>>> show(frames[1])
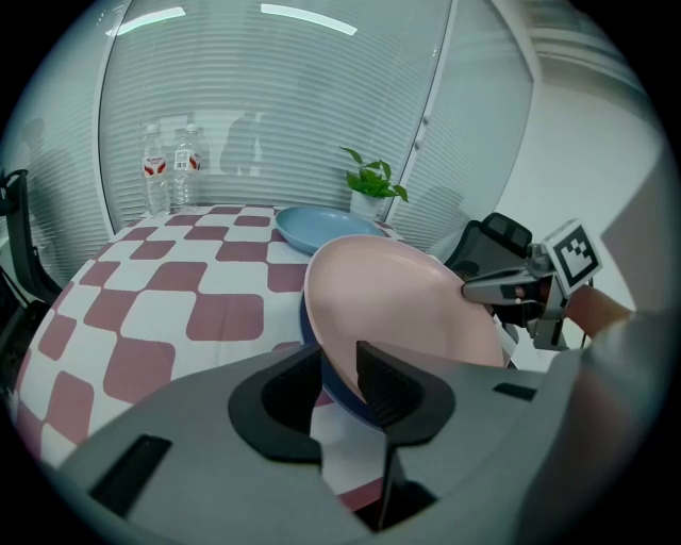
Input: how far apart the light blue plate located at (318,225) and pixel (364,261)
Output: Somewhere around 24.3 cm.
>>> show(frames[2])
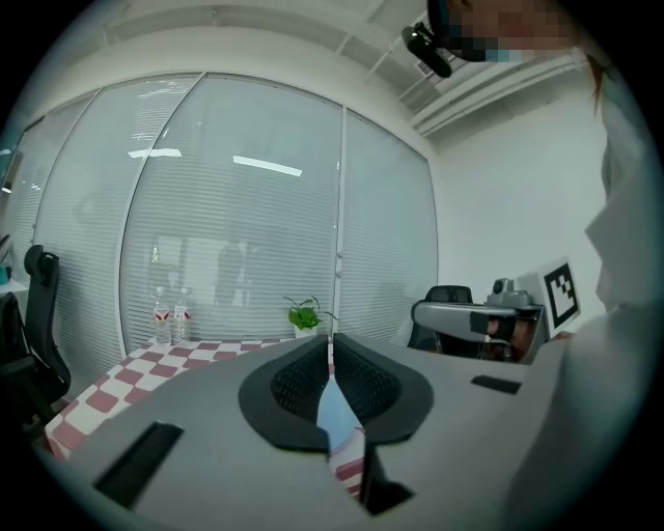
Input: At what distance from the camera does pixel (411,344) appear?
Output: Maybe 98.0 cm.
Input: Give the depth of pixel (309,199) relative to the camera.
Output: 80.4 cm.
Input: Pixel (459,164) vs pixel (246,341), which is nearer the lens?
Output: Pixel (246,341) is nearer.
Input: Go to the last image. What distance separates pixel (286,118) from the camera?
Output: Around 74.4 cm.
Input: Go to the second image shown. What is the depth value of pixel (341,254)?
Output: Pixel (341,254) sits about 85.5 cm away.
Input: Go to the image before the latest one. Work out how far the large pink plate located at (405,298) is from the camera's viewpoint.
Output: Roughly 18.9 cm.
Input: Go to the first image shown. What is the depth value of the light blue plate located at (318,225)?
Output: Close to 40.8 cm.
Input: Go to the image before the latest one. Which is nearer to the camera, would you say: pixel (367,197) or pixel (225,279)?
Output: Pixel (225,279) is nearer.
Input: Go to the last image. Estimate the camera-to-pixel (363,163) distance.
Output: 98.6 cm, roughly.
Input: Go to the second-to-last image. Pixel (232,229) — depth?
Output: About 30.2 cm from the camera.
